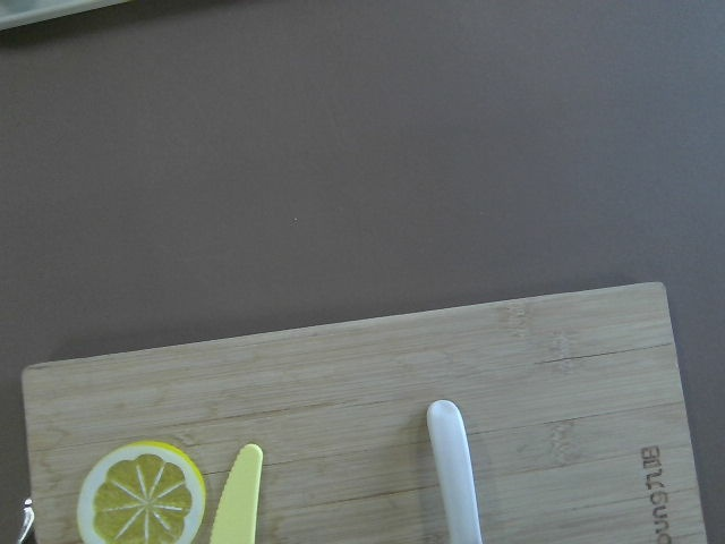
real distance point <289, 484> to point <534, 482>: 0.120 m.
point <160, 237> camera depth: 0.275 m.
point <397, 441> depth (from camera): 0.258 m.
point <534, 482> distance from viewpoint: 0.260 m.
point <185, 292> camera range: 0.274 m.
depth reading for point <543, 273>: 0.288 m.
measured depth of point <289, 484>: 0.252 m.
